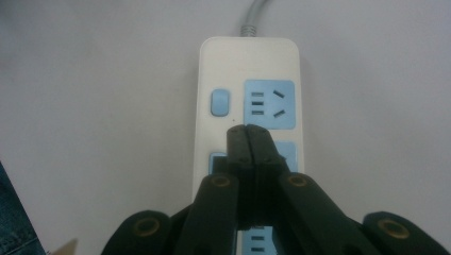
Depth to the power strip, please.
1) 2.9 inches
2) 6.3 inches
3) 13.7 inches
Answer: 2
Estimate the distance that separates the small blue button @ (219, 94) and the power strip @ (249, 72).
1) 3.6 inches
2) 1.9 inches
3) 1.0 inches
4) 6.7 inches
Answer: 3
The small blue button @ (219, 94) — how long is it?
Answer: 0.7 inches
What's the z-distance of the small blue button @ (219, 94) from the camera?
1) 3.2 inches
2) 6.1 inches
Answer: 2
Determine the physical width of the small blue button @ (219, 94).
Answer: 0.5 inches
